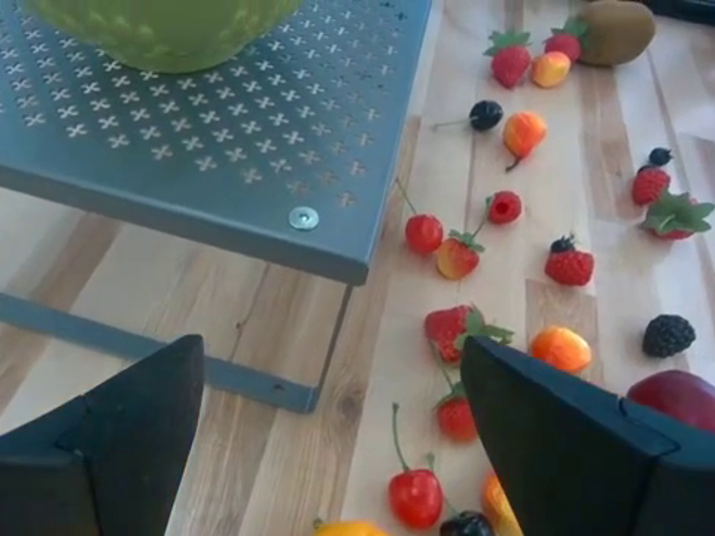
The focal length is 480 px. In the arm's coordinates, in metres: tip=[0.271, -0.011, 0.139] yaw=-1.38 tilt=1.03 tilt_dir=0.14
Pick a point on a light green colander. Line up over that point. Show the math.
Light green colander: pixel (167, 36)
Where the gripper would land: (297, 511)
Error right in the picture ≈ -0.049 m
Error up in the picture ≈ 0.087 m
Picture right, in the arm's axes = (cos(yaw), sin(yaw)) = (cos(-1.38), sin(-1.38)) = (0.190, -0.982)
Picture up, in the arm's axes = (-sin(yaw), cos(yaw)) = (0.982, 0.190)
Move = error right × picture right + error up × picture up = -0.049 × (0.190, -0.982) + 0.087 × (0.982, 0.190) = (0.076, 0.065) m
Target = tip + move = (0.271, -0.011) + (0.076, 0.065) = (0.347, 0.054) m
Distance to move = √(0.076² + 0.065²) = 0.100 m
Lined up already (within 0.02 m)? 0.100 ≥ 0.02, so no
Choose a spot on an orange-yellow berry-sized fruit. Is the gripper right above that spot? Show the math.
Orange-yellow berry-sized fruit: pixel (557, 347)
Where the gripper would land: (297, 511)
Error right in the picture ≈ 0.145 m
Error up in the picture ≈ 0.082 m
Picture right, in the arm's axes = (cos(yaw), sin(yaw)) = (cos(-1.38), sin(-1.38)) = (0.190, -0.982)
Picture up, in the arm's axes = (-sin(yaw), cos(yaw)) = (0.982, 0.190)
Move = error right × picture right + error up × picture up = 0.145 × (0.190, -0.982) + 0.082 × (0.982, 0.190) = (0.108, -0.127) m
Target = tip + move = (0.271, -0.011) + (0.108, -0.127) = (0.379, -0.138) m
Distance to move = √(0.108² + (-0.127)²) = 0.167 m
Lined up (within 0.02 m)? 0.167 ≥ 0.02, so no
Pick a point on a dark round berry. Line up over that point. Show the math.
Dark round berry: pixel (671, 332)
Where the gripper would land: (297, 511)
Error right in the picture ≈ 0.224 m
Error up in the picture ≈ 0.097 m
Picture right, in the arm's axes = (cos(yaw), sin(yaw)) = (cos(-1.38), sin(-1.38)) = (0.190, -0.982)
Picture up, in the arm's axes = (-sin(yaw), cos(yaw)) = (0.982, 0.190)
Move = error right × picture right + error up × picture up = 0.224 × (0.190, -0.982) + 0.097 × (0.982, 0.190) = (0.138, -0.202) m
Target = tip + move = (0.271, -0.011) + (0.138, -0.202) = (0.409, -0.213) m
Distance to move = √(0.138² + (-0.202)²) = 0.245 m
Lined up already (within 0.02 m)? 0.245 ≥ 0.02, so no
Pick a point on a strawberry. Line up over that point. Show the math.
Strawberry: pixel (508, 52)
Where the gripper would land: (297, 511)
Error right in the picture ≈ 0.192 m
Error up in the picture ≈ 0.382 m
Picture right, in the arm's axes = (cos(yaw), sin(yaw)) = (cos(-1.38), sin(-1.38)) = (0.190, -0.982)
Picture up, in the arm's axes = (-sin(yaw), cos(yaw)) = (0.982, 0.190)
Move = error right × picture right + error up × picture up = 0.192 × (0.190, -0.982) + 0.382 × (0.982, 0.190) = (0.412, -0.116) m
Target = tip + move = (0.271, -0.011) + (0.412, -0.116) = (0.683, -0.127) m
Distance to move = √(0.412² + (-0.116)²) = 0.428 m
Lined up already (within 0.02 m)? 0.428 ≥ 0.02, so no
